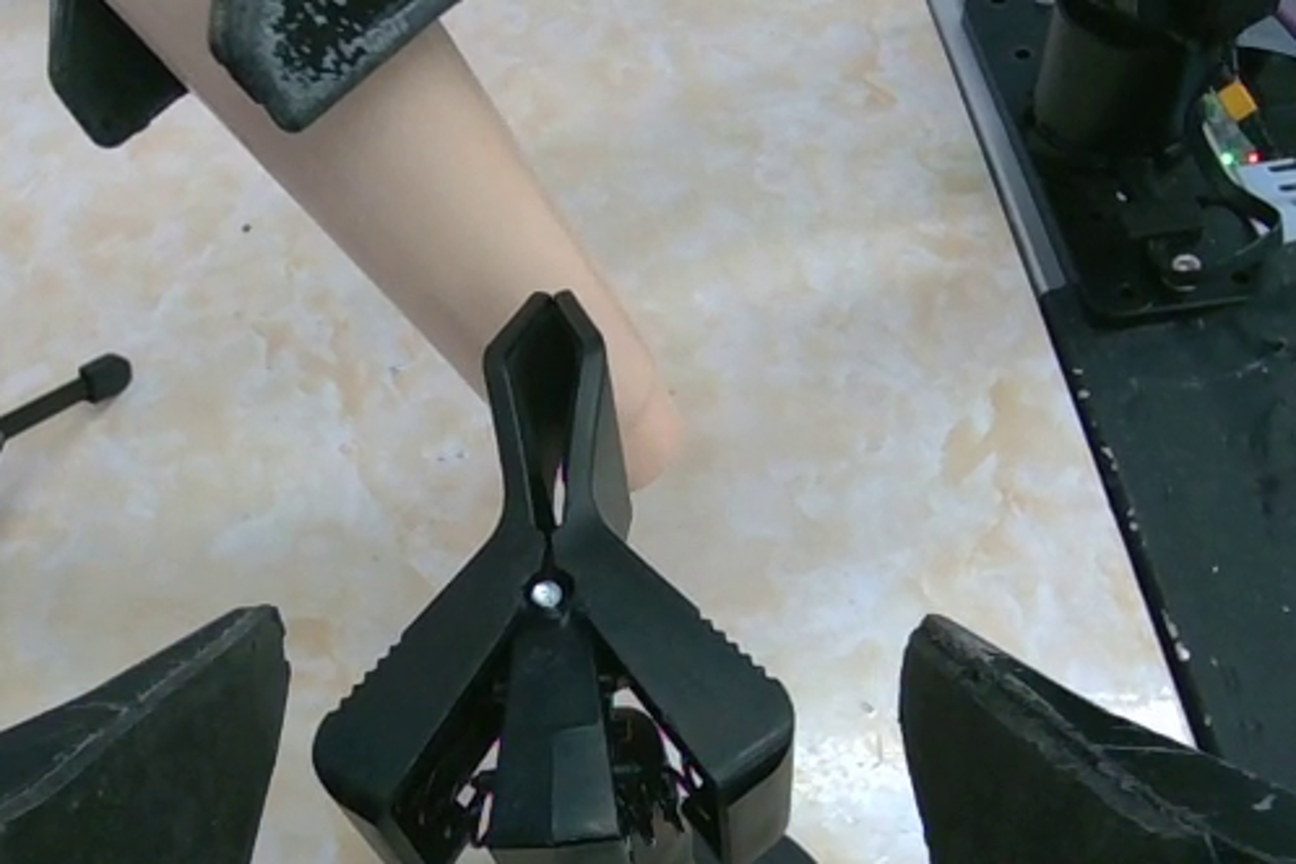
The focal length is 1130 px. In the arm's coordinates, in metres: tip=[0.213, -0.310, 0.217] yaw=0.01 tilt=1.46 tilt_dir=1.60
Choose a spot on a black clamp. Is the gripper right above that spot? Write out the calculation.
Black clamp: pixel (558, 631)
Spot straight below the gripper: (580, 645)
Offset right in the image ≈ 0.002 m
Offset up in the image ≈ -0.008 m
Image right, in the arm's axes = (cos(yaw), sin(yaw)) = (cos(0.01), sin(0.01)) = (1.000, 0.010)
Image up, in the arm's axes = (-sin(yaw), cos(yaw)) = (-0.010, 1.000)
Move = offset right * image right + offset up * image up = 0.002 * (1.000, 0.010) + (-0.008) * (-0.010, 1.000) = (0.002, -0.008) m
Target = tip + move = (0.213, -0.310) + (0.002, -0.008) = (0.215, -0.318) m
Distance to move = sqrt(0.002^2 + (-0.008)^2) = 0.008 m
Lined up (within 0.02 m)? 0.008 < 0.02, so yes
